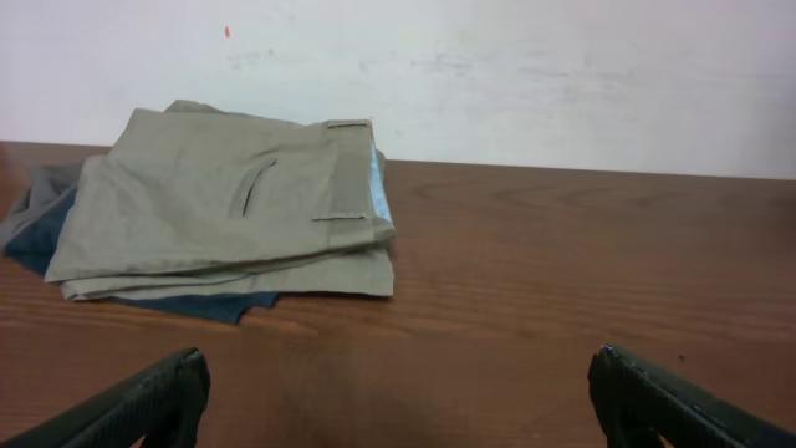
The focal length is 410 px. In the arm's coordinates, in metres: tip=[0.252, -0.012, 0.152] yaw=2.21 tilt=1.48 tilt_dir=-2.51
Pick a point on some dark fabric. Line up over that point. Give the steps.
Dark fabric: pixel (31, 247)
Where the gripper would land: below the picture
Error right in the picture ≈ -0.322 m
Error up in the picture ≈ 0.234 m
Picture right, in the arm's axes = (cos(yaw), sin(yaw)) = (cos(2.21), sin(2.21)) = (-0.597, 0.803)
Picture up, in the arm's axes = (-sin(yaw), cos(yaw)) = (-0.803, -0.597)
Move = error right × picture right + error up × picture up = -0.322 × (-0.597, 0.803) + 0.234 × (-0.803, -0.597) = (0.004, -0.398) m
Goal = tip + move = (0.252, -0.012) + (0.004, -0.398) = (0.256, -0.410) m
Length of the move = √(0.004² + (-0.398)²) = 0.398 m
Lined up already (within 0.02 m)? 0.398 ≥ 0.02, so no
